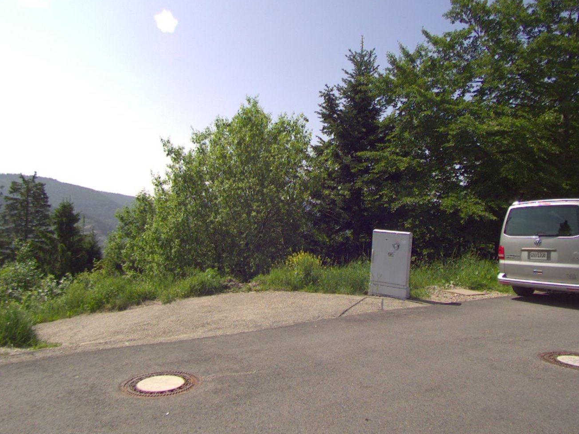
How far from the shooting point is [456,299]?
8.94 m

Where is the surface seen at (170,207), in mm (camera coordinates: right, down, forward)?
(-3948, -319, 14407)

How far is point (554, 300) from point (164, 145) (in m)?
12.0

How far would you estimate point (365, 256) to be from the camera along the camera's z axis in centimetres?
986

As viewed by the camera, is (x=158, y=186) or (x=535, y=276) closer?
(x=535, y=276)

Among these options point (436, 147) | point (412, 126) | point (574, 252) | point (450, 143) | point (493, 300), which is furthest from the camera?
point (412, 126)

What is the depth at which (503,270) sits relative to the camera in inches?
364

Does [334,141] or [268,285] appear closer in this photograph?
[268,285]

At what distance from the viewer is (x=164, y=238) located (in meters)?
14.6

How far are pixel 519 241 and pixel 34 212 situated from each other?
191ft

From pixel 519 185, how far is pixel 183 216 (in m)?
11.5

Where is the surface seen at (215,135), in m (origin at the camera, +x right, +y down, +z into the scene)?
(-2.58, -2.72, 15.08)

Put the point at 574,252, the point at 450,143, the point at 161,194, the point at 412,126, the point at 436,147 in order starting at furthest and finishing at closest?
the point at 161,194
the point at 412,126
the point at 436,147
the point at 450,143
the point at 574,252

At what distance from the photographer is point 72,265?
1252 inches

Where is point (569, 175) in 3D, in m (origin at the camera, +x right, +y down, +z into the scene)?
(8.00, -1.14, 13.05)

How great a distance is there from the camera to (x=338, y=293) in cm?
919

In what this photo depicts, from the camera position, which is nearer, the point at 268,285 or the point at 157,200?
the point at 268,285

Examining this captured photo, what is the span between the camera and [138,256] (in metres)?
16.1

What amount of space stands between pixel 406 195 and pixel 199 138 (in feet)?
22.6

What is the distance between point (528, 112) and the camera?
12.5m

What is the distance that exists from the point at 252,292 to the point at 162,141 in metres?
7.62

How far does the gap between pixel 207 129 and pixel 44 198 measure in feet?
159

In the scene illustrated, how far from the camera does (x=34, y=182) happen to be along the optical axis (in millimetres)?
55035
